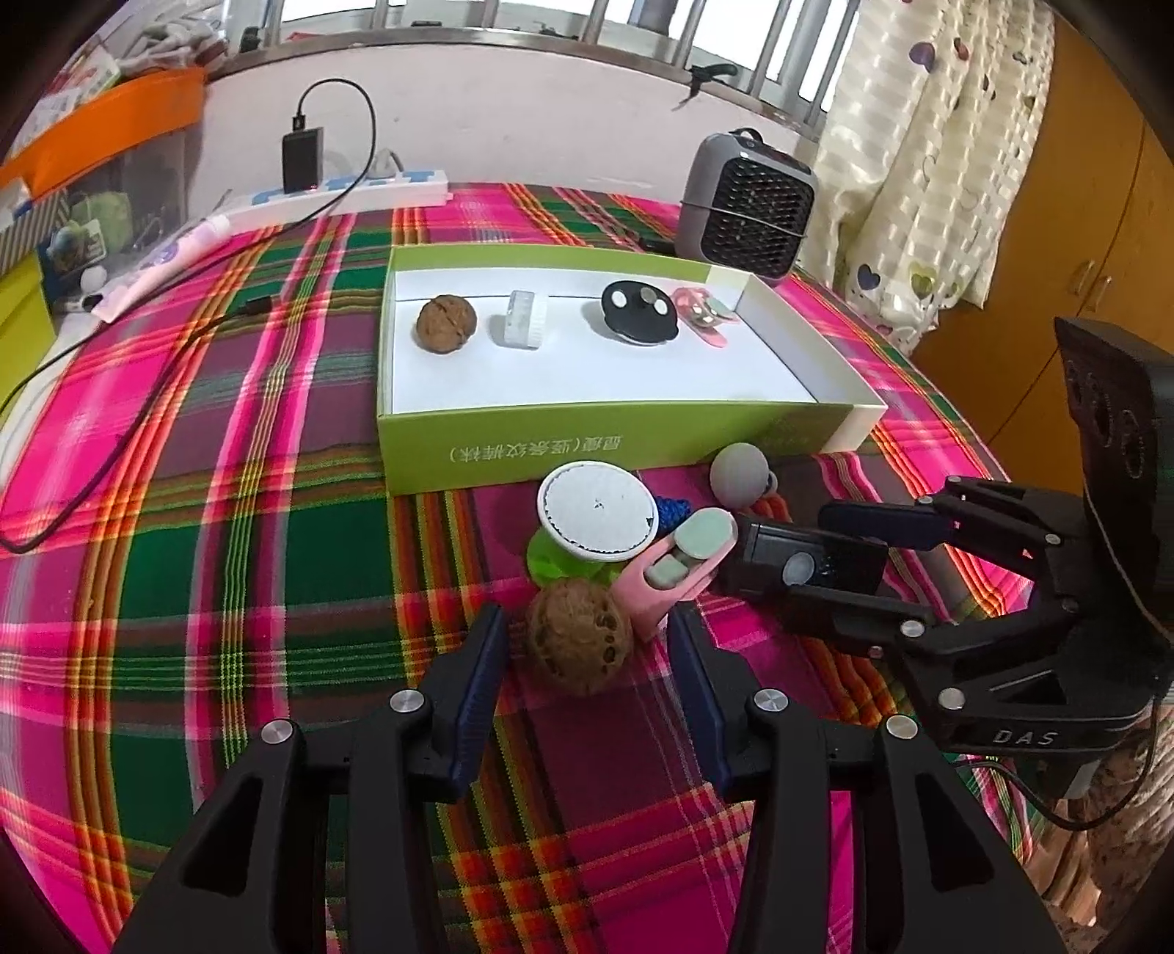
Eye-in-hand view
A straight line from the white roll at pixel (523,318) to the pink clip at pixel (703,314) would be 0.125 metres long.
A straight line from the black disc at pixel (640,312) to the green-and-white box at pixel (514,448) would be 0.137 metres long.
A straight line from the grey fan heater at pixel (749,206) to the power strip at pixel (353,195) would be 0.355 metres long.
A straight line from the walnut at pixel (446,323) to the white lid at pixel (596,511) would be 0.123 metres long.
Between the white lid and the pink clip, the one that comes first in depth is the white lid.
